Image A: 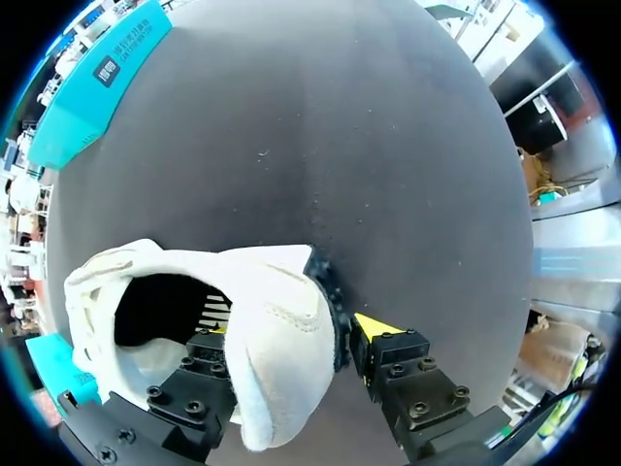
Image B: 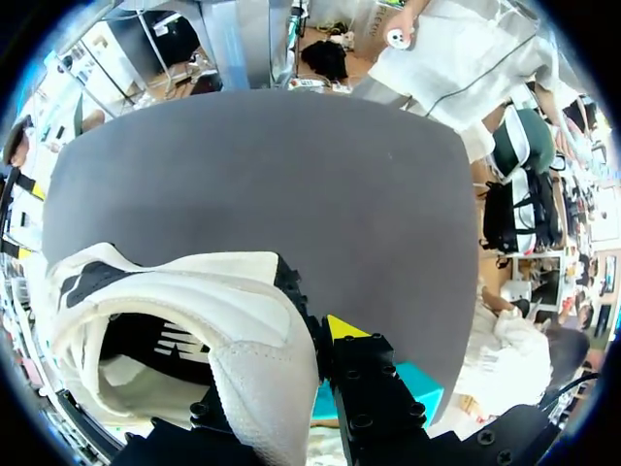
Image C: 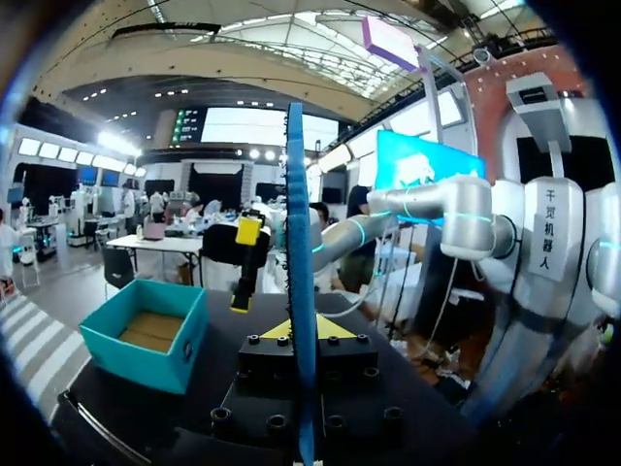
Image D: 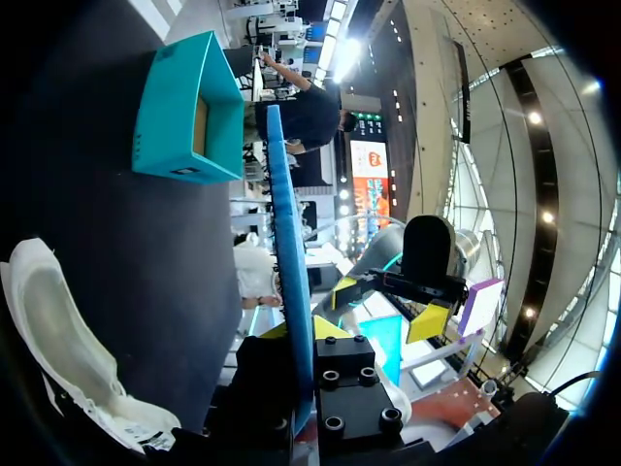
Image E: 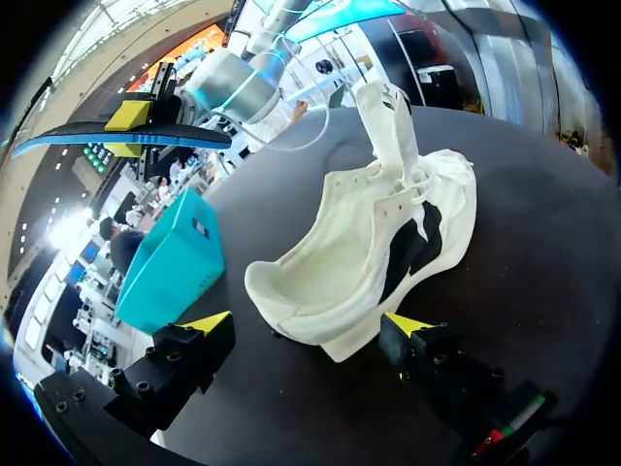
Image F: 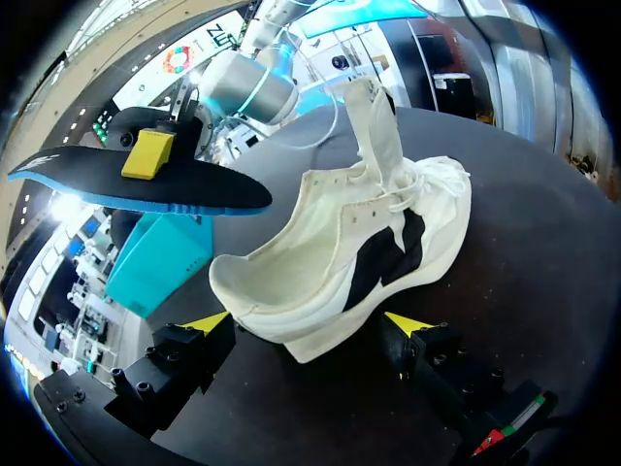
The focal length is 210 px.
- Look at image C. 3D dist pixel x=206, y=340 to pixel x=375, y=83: 585.4 cm
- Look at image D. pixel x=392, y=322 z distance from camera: 135.5 cm
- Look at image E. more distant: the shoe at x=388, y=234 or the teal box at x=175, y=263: the teal box
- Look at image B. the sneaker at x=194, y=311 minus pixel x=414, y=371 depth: -26.9 cm
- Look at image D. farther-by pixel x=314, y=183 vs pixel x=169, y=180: 614.5 cm
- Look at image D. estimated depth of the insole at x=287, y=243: 6.8 cm
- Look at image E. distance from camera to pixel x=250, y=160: 86.5 cm
